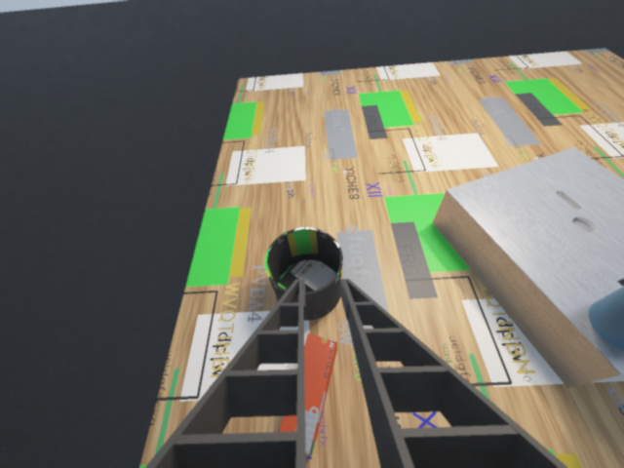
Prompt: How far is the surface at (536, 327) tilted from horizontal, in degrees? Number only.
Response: 90

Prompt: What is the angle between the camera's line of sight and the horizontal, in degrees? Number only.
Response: 53

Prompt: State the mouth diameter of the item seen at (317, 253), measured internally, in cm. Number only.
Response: 7.6

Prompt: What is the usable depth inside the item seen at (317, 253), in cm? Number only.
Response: 6.6

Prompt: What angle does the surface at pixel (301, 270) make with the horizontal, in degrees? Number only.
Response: 0

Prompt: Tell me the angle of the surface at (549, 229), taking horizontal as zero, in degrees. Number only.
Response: 0

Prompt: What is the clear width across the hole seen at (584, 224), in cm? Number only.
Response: 2.1

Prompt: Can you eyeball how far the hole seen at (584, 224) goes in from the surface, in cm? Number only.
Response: 0.5

